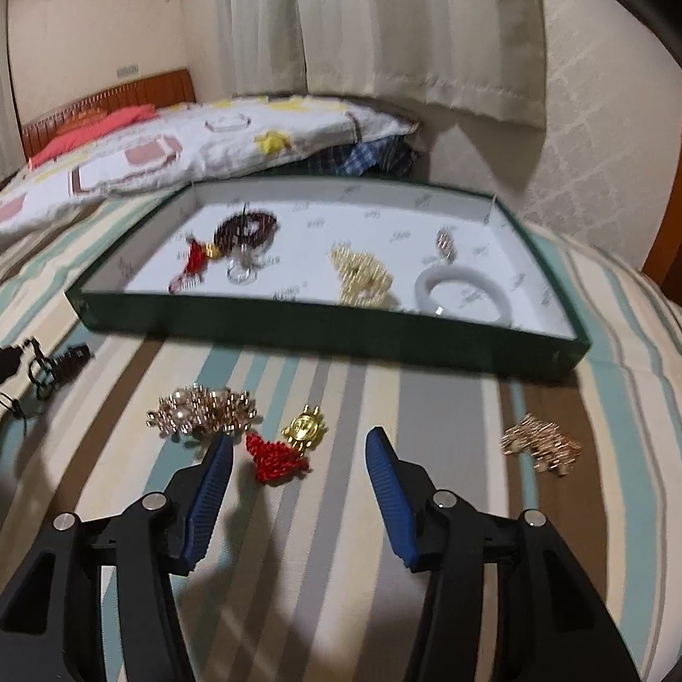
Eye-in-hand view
If the smaller gold brooch located at (541, 446) got shoved toward the large rhinestone brooch located at (203, 417), would it move to the right from the camera's view?
[A] no
[B] yes
[A] no
If the camera pans right, will the smaller gold brooch located at (541, 446) drift toward the middle of the frame?
[A] yes
[B] no
[A] yes
